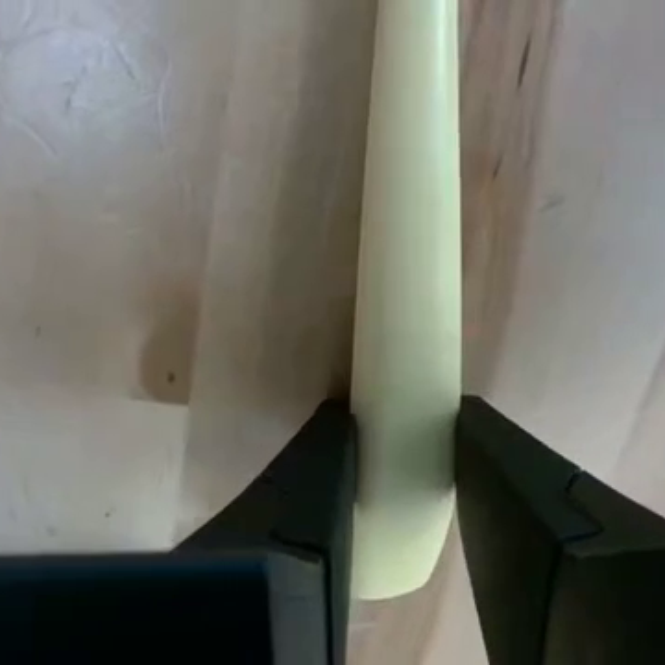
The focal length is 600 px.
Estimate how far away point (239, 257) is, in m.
0.089
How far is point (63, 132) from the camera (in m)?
0.079
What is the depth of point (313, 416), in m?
0.096
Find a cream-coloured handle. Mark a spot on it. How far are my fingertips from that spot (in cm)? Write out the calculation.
Where the fingertips would meet: at (411, 432), depth ≈ 10.9 cm
Cream-coloured handle: at (407, 279), depth ≈ 9.2 cm
Ahead = object depth - fingertip depth = 9.2 - 10.9 = -1.7 cm
Right of the fingertips ≈ -0.2 cm
Down from the fingertips ≈ -2.6 cm
Distance = √(ahead² + right² + down²) = √((-1.7)² + (-0.2)² + (-2.6)²) = 3.1 cm
